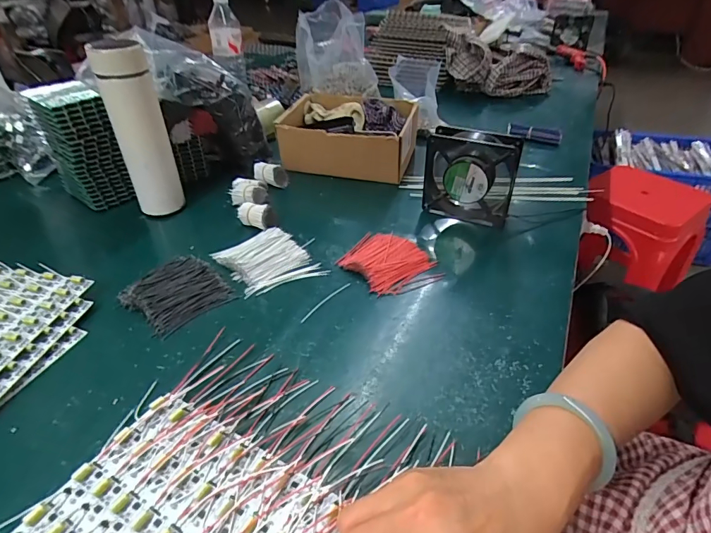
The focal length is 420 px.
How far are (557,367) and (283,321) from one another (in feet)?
0.909

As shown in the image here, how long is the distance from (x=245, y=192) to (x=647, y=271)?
1.063m

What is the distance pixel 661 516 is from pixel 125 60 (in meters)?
0.687

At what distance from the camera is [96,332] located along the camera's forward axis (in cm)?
44.5

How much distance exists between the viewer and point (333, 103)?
803 mm

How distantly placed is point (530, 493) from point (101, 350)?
40.8 cm

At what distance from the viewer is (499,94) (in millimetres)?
1049

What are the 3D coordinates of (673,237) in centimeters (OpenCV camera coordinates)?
(81.7, -7.5, 107.0)

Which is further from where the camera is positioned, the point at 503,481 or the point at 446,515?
the point at 503,481

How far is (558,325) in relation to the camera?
439 mm

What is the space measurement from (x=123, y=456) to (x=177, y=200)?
394mm

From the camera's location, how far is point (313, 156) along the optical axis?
69.7 cm

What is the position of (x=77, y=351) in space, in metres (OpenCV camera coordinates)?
(-0.285, 0.087, 0.426)

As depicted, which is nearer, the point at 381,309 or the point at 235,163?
the point at 381,309

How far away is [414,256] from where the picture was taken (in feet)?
1.721

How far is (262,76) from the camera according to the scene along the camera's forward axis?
116.9cm

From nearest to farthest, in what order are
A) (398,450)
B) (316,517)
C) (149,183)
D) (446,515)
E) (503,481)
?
(446,515) → (503,481) → (316,517) → (398,450) → (149,183)

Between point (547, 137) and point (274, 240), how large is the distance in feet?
1.917

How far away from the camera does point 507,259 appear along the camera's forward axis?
537 millimetres

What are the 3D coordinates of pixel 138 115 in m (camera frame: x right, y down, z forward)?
(-0.280, -0.195, 0.537)

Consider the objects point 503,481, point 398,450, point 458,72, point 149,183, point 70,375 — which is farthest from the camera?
point 458,72

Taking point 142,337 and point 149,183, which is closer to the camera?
point 142,337

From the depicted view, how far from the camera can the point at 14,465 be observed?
1.075 ft
